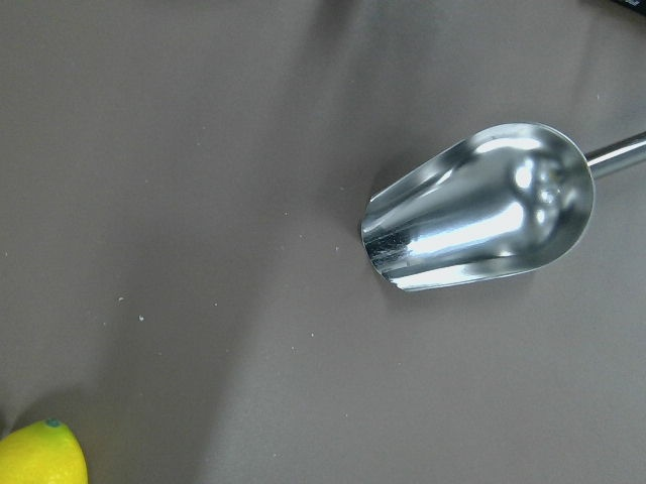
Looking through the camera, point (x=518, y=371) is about 0.33 m away.
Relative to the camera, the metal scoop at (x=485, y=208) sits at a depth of 0.32 m.
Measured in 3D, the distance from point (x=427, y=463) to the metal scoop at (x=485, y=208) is 0.18 m.
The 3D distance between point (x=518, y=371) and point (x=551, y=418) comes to 0.04 m.
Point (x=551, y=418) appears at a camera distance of 0.33 m.
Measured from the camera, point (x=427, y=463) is 0.33 m away.
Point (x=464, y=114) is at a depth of 0.34 m.
